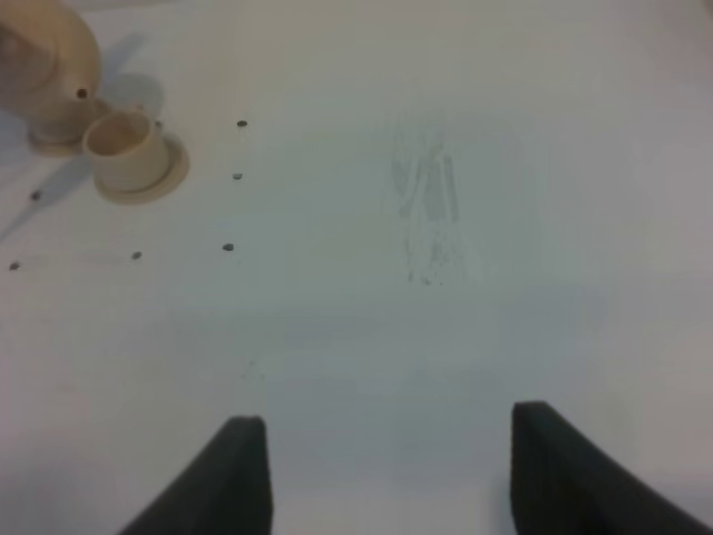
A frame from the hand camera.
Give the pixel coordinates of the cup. x=117, y=143
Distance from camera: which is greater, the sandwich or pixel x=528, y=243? Not in the image.
